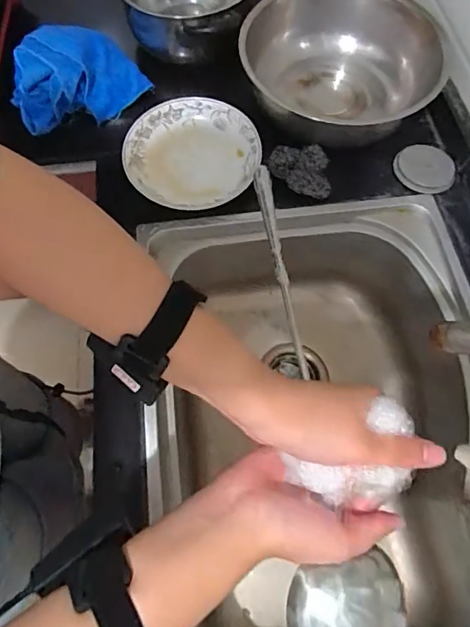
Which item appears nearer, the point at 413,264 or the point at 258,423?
the point at 258,423

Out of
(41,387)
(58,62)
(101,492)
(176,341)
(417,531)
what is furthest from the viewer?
(41,387)

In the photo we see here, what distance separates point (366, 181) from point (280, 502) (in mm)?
468

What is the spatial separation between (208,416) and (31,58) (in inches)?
22.73

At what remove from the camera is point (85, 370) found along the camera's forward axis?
1038mm

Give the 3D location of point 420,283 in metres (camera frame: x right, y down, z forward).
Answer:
(0.237, -0.049, 0.653)

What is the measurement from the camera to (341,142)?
0.688 meters

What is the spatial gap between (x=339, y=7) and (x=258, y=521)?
665mm

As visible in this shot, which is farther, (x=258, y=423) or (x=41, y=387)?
(x=41, y=387)

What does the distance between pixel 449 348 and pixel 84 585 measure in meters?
0.272

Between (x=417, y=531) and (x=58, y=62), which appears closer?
(x=58, y=62)

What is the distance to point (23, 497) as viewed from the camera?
0.666m

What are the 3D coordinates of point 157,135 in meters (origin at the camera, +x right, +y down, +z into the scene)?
(-0.112, -0.264, 0.659)

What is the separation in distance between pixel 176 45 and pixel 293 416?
0.604m

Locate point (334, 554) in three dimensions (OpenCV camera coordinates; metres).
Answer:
(0.060, 0.142, 0.349)

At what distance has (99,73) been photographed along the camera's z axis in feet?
2.173

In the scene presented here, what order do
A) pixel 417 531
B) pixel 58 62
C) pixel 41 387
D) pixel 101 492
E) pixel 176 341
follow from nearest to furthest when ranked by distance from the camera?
pixel 176 341, pixel 101 492, pixel 58 62, pixel 417 531, pixel 41 387

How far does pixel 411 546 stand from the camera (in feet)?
2.400

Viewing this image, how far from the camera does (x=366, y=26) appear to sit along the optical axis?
2.145 feet

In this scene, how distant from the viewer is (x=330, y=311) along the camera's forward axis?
2.574ft

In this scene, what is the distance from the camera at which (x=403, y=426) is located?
33.9 cm

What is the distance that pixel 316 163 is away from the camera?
63.0 cm

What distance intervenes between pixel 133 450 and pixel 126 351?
272 mm
